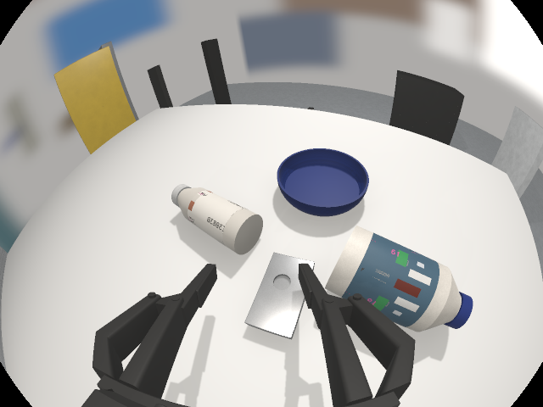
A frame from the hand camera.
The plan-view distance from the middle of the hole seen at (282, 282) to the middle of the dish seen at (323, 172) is 136 mm.
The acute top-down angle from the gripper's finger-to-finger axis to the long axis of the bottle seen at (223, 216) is 36°.
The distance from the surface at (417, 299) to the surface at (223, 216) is 171 mm.
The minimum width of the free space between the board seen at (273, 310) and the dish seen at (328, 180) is 55 mm.
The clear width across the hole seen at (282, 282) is 15 mm.
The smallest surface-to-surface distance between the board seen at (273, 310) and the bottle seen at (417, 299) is 14 mm.
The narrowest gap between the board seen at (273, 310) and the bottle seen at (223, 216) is 28 mm.
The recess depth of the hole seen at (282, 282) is 3 mm.
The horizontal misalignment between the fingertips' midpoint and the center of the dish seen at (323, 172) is 143 mm.
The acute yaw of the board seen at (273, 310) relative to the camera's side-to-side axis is 70°.
